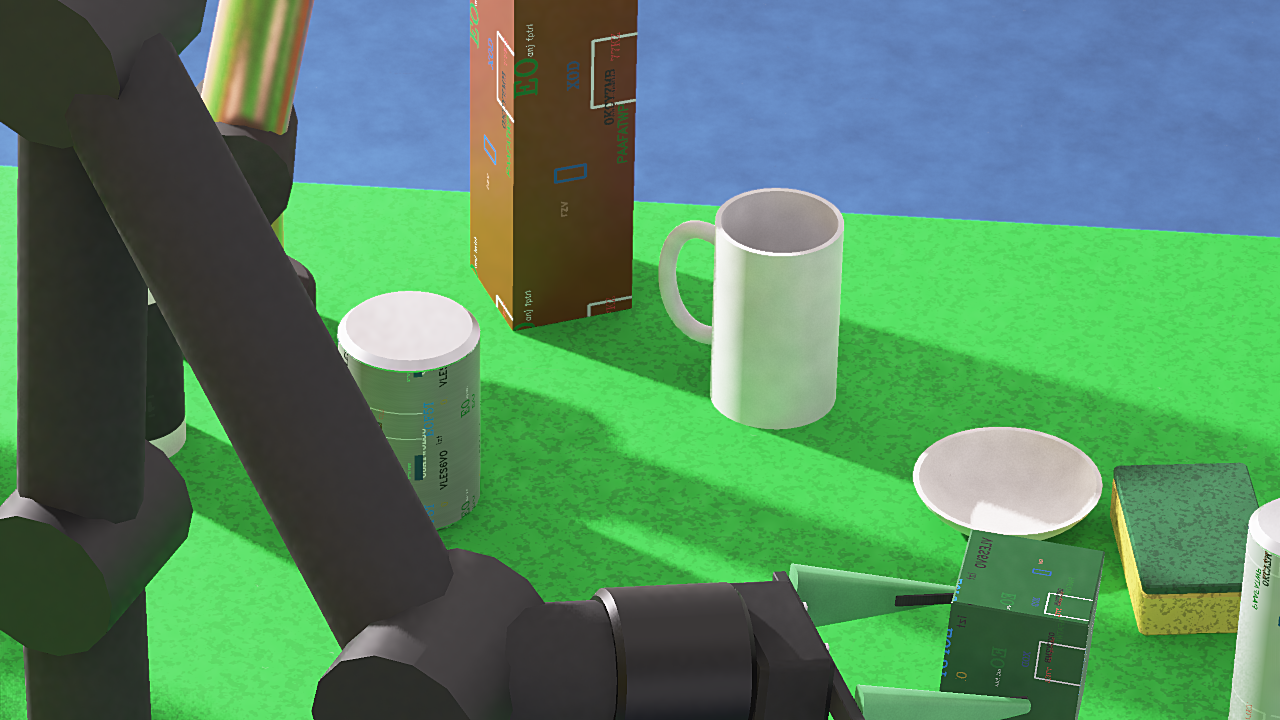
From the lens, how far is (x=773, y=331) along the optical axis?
2.695m

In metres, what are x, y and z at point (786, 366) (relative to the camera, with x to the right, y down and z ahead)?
(0.079, 0.004, 2.708)

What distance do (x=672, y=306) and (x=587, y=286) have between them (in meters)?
0.071

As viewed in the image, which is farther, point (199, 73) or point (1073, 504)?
point (199, 73)

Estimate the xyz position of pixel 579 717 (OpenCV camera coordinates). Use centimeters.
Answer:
(-2.5, 14.8, 208.4)

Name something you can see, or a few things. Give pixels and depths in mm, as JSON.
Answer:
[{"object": "can", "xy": [422, 392], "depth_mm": 2588}, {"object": "box", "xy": [1023, 623], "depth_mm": 2114}]

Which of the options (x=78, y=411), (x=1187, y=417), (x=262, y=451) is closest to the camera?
(x=262, y=451)

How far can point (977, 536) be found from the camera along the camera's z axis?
7.113 feet

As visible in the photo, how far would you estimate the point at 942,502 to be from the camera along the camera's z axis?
2.662 m

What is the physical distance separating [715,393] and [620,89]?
174 millimetres

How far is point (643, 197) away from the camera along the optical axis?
474.1cm

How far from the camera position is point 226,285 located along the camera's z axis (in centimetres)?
211.0

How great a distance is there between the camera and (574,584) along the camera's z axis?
8.552 ft

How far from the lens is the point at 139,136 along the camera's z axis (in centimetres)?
212.9

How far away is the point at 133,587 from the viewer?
230.9 centimetres

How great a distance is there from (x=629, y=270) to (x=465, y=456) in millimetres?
228

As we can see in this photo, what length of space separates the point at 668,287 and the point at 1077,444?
239 mm

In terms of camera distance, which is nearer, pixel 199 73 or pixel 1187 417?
pixel 1187 417
